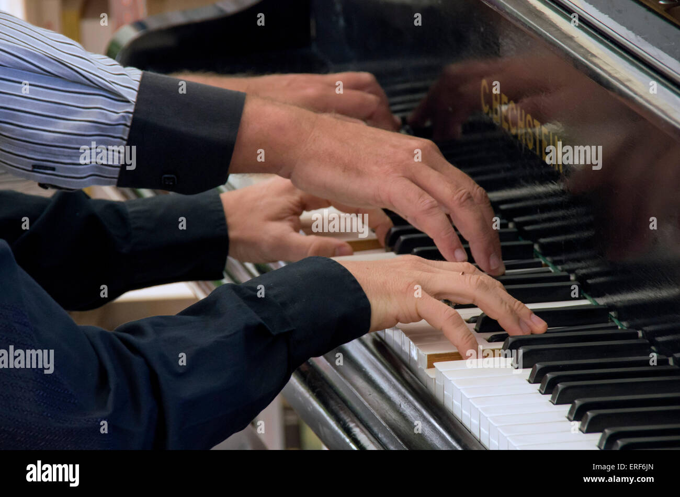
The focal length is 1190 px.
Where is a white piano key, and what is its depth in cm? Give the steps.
Position in the image: (554, 440)
Endpoints: (508, 441), (599, 438)
Span in the image = sqrt((599 - 508)^2 + (441 - 438)^2) = 91 px
Actual span ≈ 5.1 cm
Distance = focal length * actual span / span in the image = 1190 * 5.1 / 91 = 66.7 cm
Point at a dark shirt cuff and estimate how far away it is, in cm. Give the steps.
Position in the image: (310, 306)
Endpoints: (242, 290), (370, 320)
Span in the image = sqrt((370 - 242)^2 + (320 - 290)^2) = 131 px
Actual span ≈ 8.1 cm
Distance = focal length * actual span / span in the image = 1190 * 8.1 / 131 = 73.6 cm
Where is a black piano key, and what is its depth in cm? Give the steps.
Position in the image: (555, 316)
Endpoints: (475, 326), (608, 312)
Span in the image = sqrt((608 - 475)^2 + (326 - 312)^2) = 134 px
Actual span ≈ 8.7 cm
Distance = focal length * actual span / span in the image = 1190 * 8.7 / 134 = 77.3 cm
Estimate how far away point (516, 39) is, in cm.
82.3
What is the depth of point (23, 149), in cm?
85.4
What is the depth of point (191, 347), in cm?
69.6
